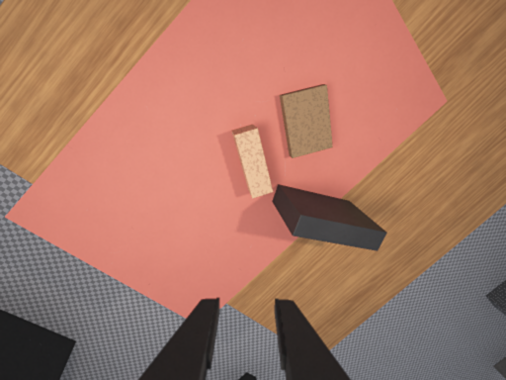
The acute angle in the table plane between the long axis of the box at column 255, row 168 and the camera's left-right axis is 76°.
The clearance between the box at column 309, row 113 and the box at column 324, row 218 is 4.9 centimetres.
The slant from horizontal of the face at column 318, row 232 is 0°.
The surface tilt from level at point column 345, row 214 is 90°.
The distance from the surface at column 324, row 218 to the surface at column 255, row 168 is 11.7 centimetres.
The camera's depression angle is 65°.
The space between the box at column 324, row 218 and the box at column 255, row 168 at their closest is 1.7 centimetres.
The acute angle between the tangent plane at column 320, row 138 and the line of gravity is 90°.
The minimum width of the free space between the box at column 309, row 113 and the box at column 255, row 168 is 4.3 centimetres.
